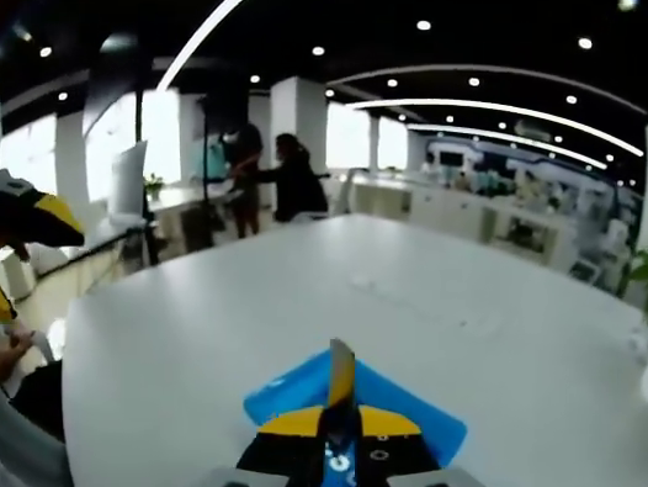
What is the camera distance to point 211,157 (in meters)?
1.58

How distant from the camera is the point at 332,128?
4.79 meters

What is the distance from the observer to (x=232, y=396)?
255 millimetres

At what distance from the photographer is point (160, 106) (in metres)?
3.13

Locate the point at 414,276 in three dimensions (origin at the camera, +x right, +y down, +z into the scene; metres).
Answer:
(0.207, 0.074, 0.569)

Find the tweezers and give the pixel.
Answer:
(341, 375)

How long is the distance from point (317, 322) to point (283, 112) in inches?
149.12

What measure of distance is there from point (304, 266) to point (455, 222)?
218.3 centimetres

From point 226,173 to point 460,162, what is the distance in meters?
4.47

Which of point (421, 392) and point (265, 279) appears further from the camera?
point (265, 279)

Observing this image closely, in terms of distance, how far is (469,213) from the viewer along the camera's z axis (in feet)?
7.26

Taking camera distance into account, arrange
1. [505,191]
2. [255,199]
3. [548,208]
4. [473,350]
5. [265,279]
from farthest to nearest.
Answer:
1. [505,191]
2. [548,208]
3. [255,199]
4. [265,279]
5. [473,350]

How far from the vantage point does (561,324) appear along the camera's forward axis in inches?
13.99

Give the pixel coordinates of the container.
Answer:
(428, 430)

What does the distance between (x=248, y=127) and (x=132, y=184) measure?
1839mm

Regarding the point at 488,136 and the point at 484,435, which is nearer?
the point at 484,435

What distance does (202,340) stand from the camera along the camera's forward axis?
1.144 feet

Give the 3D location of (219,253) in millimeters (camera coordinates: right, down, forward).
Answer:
(-299, 22, 709)

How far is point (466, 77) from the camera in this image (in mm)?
2946
